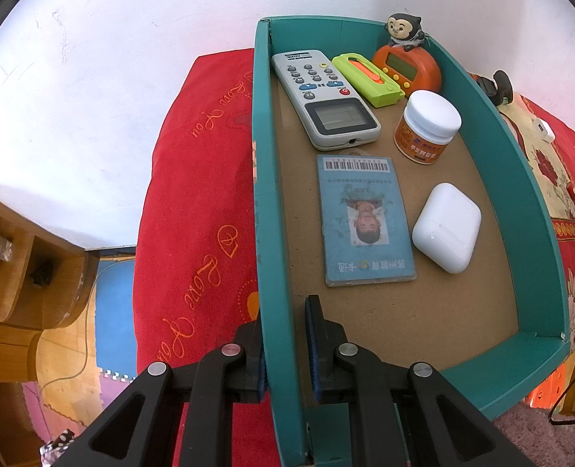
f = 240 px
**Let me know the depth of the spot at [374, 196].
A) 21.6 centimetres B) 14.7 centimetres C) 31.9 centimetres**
B) 14.7 centimetres

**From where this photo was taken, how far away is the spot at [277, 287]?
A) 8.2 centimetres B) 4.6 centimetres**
A) 8.2 centimetres

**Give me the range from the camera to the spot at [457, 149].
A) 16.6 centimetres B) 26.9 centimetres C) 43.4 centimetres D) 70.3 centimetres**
A) 16.6 centimetres

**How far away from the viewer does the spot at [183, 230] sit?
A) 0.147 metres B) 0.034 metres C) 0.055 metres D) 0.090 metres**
A) 0.147 metres

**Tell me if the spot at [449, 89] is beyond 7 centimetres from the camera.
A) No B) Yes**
B) Yes

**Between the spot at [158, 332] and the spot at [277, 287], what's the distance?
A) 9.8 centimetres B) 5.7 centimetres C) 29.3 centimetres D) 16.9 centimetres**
A) 9.8 centimetres

